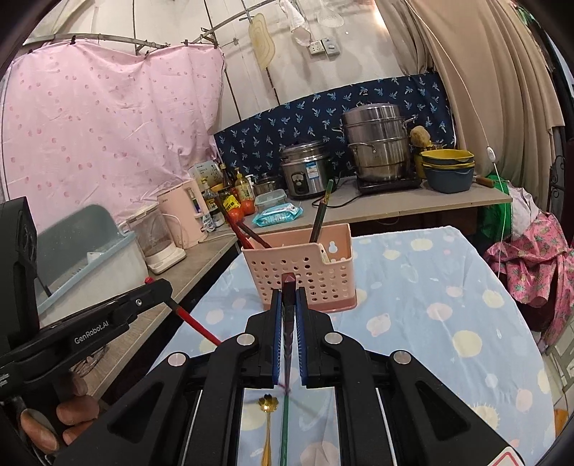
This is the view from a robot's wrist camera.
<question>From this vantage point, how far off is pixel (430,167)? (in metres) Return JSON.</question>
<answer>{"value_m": 0.682}</answer>
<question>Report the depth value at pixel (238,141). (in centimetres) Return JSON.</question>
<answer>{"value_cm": 129.4}</answer>
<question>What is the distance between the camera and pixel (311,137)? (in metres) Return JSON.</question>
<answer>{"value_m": 1.171}</answer>
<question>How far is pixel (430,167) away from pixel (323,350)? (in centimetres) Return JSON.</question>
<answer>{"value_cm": 86.3}</answer>
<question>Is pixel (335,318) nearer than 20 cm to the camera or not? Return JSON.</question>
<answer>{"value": false}</answer>
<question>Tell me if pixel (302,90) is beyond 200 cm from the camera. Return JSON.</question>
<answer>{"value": false}</answer>
